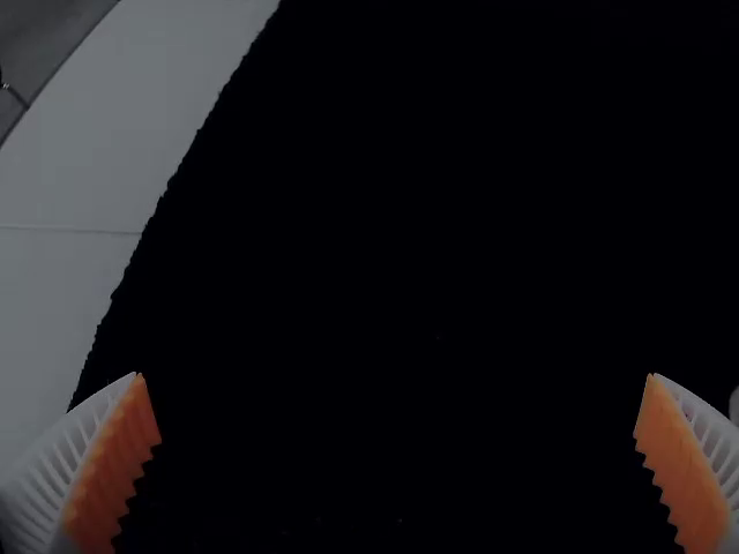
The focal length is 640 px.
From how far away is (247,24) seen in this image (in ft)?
1.45

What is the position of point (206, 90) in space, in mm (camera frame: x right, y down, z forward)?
(-133, -133, 392)

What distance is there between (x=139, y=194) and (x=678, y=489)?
32.9cm

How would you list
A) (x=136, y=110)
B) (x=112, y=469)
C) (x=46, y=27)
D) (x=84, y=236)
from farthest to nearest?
(x=46, y=27) > (x=136, y=110) > (x=84, y=236) > (x=112, y=469)

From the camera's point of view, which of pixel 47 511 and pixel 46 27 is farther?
pixel 46 27

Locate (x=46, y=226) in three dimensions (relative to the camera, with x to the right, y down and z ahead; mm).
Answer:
(-217, -38, 329)

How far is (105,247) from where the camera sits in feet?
1.04

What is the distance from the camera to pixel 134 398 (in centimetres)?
11.3

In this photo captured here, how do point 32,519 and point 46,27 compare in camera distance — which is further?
point 46,27

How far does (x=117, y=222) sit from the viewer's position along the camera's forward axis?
32.7 cm

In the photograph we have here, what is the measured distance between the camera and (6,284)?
1.001 feet

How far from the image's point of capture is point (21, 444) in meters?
0.24

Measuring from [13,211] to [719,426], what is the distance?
15.94 inches

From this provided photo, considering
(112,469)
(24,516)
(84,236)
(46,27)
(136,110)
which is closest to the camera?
(24,516)

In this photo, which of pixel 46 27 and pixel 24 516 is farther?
pixel 46 27

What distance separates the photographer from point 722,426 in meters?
0.09

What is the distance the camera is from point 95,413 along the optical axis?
0.10m

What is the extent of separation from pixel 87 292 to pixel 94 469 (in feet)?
0.77

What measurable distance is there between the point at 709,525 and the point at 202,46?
45.8 cm

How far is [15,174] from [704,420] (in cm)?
43.7

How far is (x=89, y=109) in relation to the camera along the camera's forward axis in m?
0.40

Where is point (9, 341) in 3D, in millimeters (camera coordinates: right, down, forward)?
(-214, 29, 282)

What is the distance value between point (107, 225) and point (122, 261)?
0.109ft
